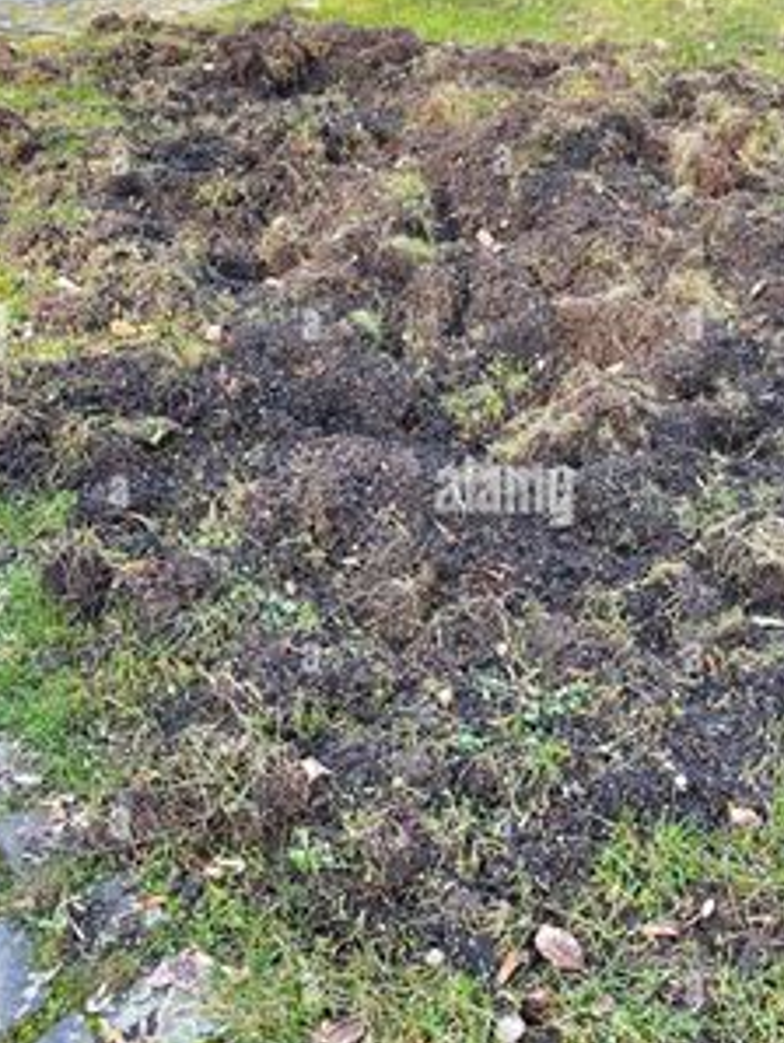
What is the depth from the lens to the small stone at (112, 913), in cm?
263.1
